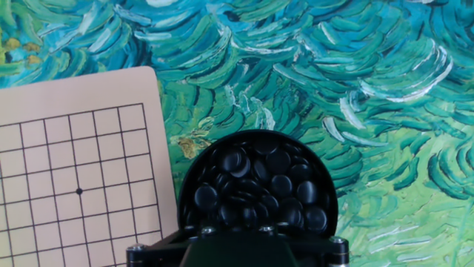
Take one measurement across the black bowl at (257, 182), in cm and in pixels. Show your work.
Real span ≈ 12.2 cm
Opposite edges: (185, 177), (333, 186)
Span in pixels = √((333 - 185)² + (186 - 177)²) = 148 px
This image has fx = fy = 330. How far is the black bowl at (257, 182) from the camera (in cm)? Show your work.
Distance from the camera = focal length × real span / span in pixels = 330 × 12.2 / 148 = 27.2 cm
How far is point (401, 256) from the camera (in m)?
0.32
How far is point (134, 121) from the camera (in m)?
0.32
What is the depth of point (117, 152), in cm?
31.4
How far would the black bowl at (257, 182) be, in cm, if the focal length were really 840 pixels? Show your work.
Distance from the camera = focal length × real span / span in pixels = 840 × 12.2 / 148 = 69.2 cm
